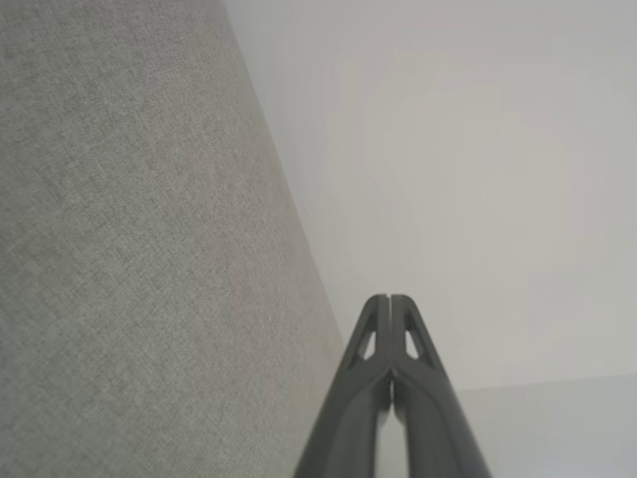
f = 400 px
- What's the distance to point (54,165) from the camera position, in cm?
= 18
- Distance of point (133,168) from the lens, in cm?
= 22
- Depth of point (111,363) from the viewer, in cm?
= 19
- How far away does point (306,88) sit from the point where this was shot, in cm?
= 54
- Distance of point (122,406) from the lens, in cm?
= 19
- Checking: how far is point (36,175) from point (133,168), in cm?
= 5
